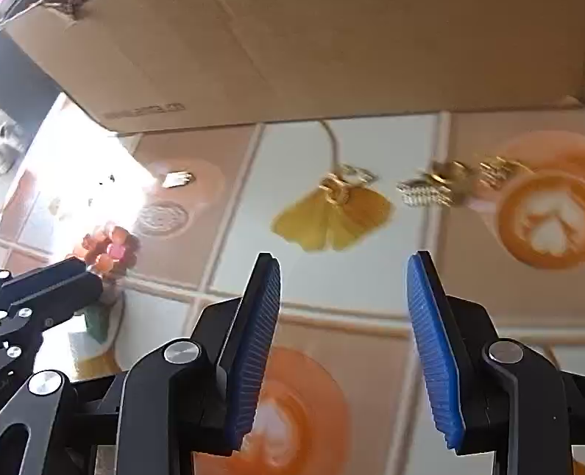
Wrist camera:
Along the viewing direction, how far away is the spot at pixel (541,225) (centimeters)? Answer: 12.2 cm
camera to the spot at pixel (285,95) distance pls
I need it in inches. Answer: 6.9 in
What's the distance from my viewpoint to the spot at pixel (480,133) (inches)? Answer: 5.8 in
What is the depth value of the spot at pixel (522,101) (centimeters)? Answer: 14.0 cm
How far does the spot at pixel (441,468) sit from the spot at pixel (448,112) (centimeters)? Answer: 12.2 cm
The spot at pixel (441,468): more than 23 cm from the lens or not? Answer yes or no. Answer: No
